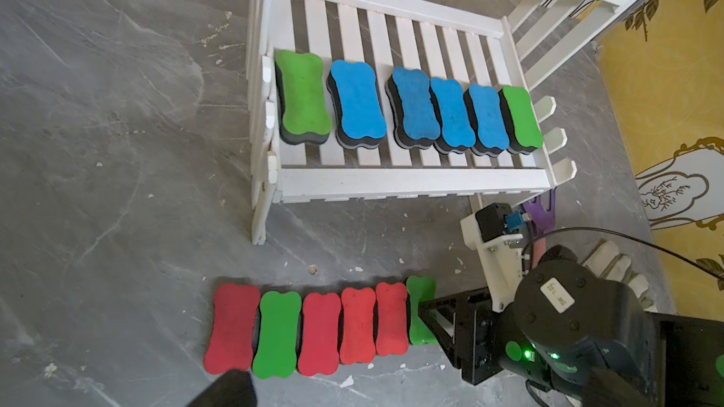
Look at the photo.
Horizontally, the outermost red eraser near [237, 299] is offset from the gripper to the left.
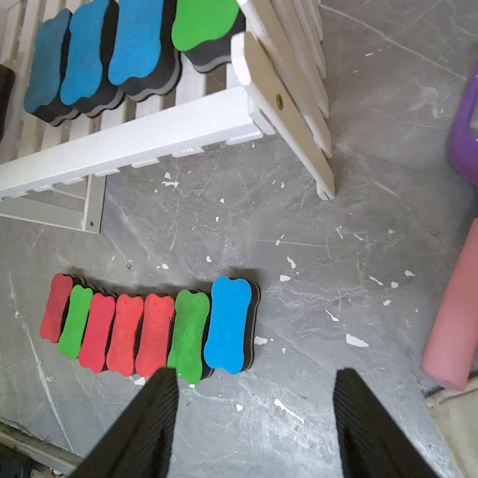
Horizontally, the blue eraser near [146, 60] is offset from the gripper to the left.
